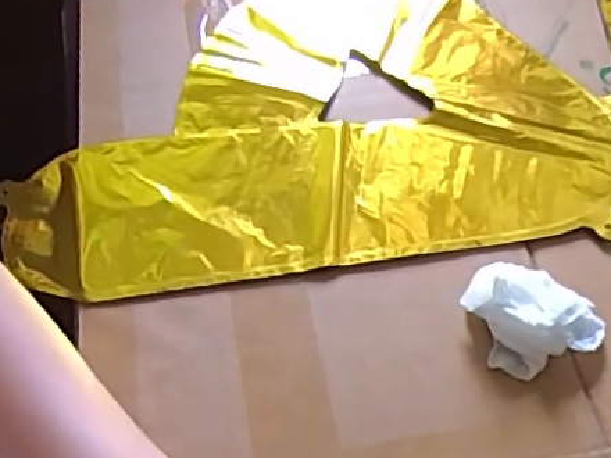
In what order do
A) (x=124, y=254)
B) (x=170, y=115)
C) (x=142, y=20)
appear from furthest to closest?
(x=142, y=20) > (x=170, y=115) > (x=124, y=254)

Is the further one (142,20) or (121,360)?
(142,20)

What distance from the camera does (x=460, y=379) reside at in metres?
0.40

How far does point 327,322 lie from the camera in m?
0.42

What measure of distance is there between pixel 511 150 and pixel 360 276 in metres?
0.14

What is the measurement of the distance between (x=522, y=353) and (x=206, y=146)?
0.743ft

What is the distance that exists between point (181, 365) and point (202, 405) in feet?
0.08

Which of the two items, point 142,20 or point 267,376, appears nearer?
point 267,376

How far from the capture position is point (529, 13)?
1.959 feet

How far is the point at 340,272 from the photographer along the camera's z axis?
43.7 centimetres

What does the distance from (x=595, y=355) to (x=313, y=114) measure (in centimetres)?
22.2

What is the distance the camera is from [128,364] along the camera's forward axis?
404mm

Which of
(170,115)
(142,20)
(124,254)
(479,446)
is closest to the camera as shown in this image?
(479,446)

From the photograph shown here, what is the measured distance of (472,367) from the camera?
40.6 centimetres

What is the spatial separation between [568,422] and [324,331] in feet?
0.43

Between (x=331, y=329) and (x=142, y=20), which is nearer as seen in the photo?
(x=331, y=329)

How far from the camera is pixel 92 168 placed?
1.555 feet

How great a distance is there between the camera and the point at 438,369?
1.328 ft

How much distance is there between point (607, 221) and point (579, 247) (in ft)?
0.09

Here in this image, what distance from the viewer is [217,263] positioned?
1.444ft

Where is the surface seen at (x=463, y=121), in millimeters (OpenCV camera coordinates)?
(102, -69, 502)

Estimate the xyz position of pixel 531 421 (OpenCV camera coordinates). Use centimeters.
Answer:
(11.3, 9.6, 39.1)

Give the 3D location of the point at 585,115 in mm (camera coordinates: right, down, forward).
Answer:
(185, -75, 512)
